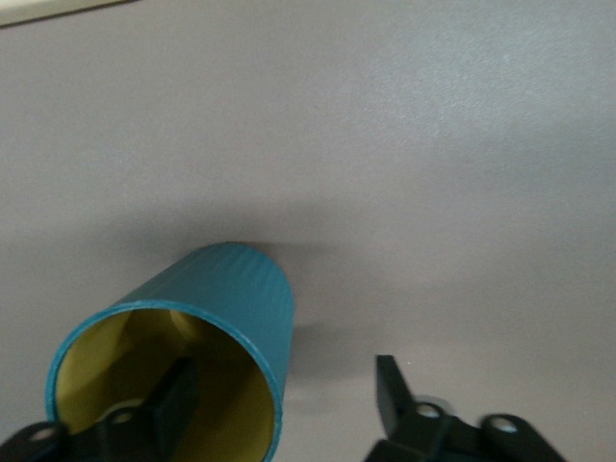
Between the surface at [34, 377] and the surface at [306, 71], what's the distance, in cm? Digits only. Answer: 23.0
The surface at [306, 71] and the surface at [34, 377]: which one is nearer to the camera? Answer: surface at [306, 71]
distance camera the surface at [37, 211]
(Unit: cm) Digits only. Answer: 19.6
I'm checking: the surface at [207, 41] further than 35 centimeters from the camera? Write 1 for yes and 0 for no. Answer: 0
Can you tell how far the surface at [195, 99] is from the camera, in cm? Digits only. Answer: 18.4
What's the depth to the surface at [399, 287], in cm? Digits only. Answer: 20.0
Looking at this photo, what's the depth of the surface at [522, 302], in cm? Digits only. Answer: 20.0
